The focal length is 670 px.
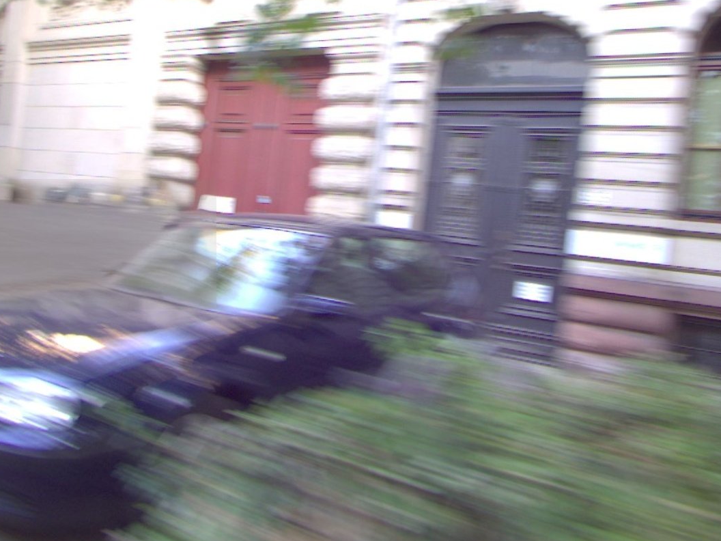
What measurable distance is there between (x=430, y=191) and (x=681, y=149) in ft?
10.2

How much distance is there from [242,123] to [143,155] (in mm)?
1832

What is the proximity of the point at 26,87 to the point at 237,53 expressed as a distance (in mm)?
11487

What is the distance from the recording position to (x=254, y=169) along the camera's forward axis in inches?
414

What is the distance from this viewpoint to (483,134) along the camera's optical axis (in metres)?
8.49

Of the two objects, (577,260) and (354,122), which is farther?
(354,122)

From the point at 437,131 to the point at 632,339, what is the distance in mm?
3568

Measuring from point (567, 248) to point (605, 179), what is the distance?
95 centimetres

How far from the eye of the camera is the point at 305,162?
10.0 meters

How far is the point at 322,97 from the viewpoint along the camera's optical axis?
990 cm

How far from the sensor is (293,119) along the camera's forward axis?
1021 cm

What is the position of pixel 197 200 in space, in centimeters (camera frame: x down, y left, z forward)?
(-111, 265, 1116)

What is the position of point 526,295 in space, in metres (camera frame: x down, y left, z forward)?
(0.29, -2.04, 8.17)

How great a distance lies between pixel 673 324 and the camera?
7.07 m

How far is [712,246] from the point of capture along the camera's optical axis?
266 inches

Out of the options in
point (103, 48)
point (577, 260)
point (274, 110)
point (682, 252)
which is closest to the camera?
point (682, 252)

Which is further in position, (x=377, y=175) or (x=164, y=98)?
(x=164, y=98)

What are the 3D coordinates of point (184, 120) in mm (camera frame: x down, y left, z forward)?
(-2312, 2804, 10921)

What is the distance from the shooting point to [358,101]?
29.7 ft

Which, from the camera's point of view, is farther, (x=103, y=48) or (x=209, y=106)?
(x=103, y=48)

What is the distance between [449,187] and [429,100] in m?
1.56

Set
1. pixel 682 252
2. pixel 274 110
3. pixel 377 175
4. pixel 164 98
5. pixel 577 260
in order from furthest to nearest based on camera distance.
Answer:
pixel 164 98, pixel 274 110, pixel 377 175, pixel 577 260, pixel 682 252

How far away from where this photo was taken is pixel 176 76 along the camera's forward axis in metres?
11.1
